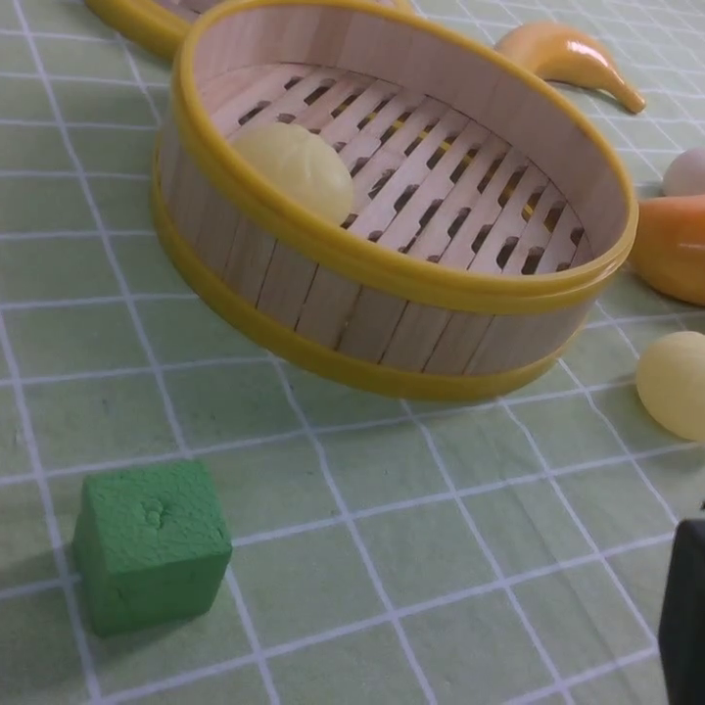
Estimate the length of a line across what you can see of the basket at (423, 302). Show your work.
Physical size ~ 18.9 cm
Edge pixels: (170, 104), (594, 299)
Apparent size = sqrt((594 - 170)**2 + (299 - 104)**2) = 467 px
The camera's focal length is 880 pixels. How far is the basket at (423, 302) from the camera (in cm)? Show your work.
Depth = focal length * physical size / apparent size = 880 * 18.9 / 467 = 35.6 cm
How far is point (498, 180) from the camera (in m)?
0.458
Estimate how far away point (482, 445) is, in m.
0.363
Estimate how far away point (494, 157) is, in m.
0.474
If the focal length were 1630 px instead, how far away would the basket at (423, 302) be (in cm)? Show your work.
Depth = focal length * physical size / apparent size = 1630 * 18.9 / 467 = 66.0 cm
